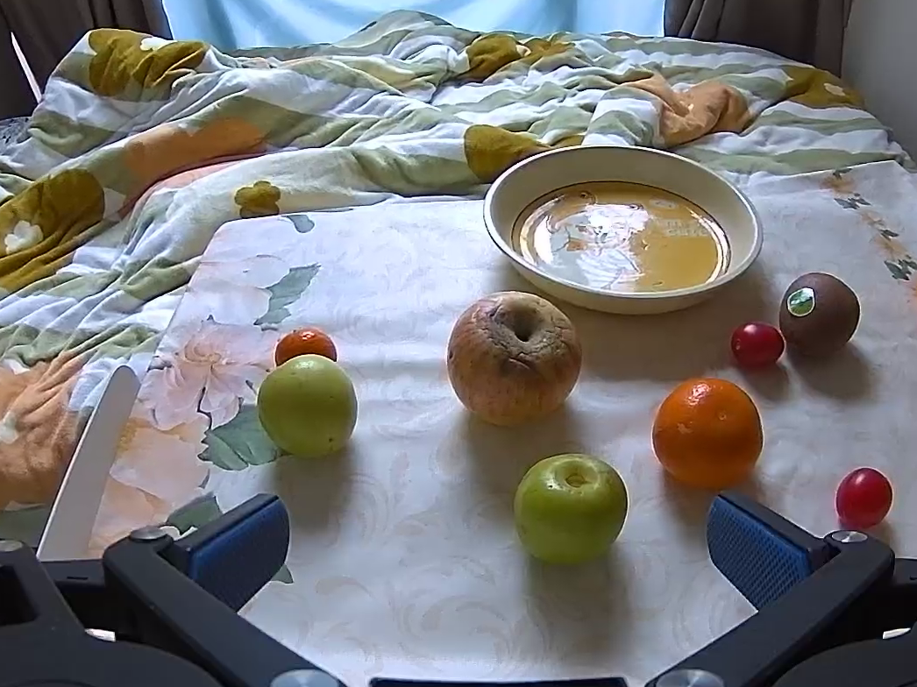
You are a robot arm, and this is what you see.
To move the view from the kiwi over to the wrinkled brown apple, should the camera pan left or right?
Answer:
Left.
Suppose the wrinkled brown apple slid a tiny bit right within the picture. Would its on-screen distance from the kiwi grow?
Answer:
No.
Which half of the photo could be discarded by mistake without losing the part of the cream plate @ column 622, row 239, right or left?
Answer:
Left.
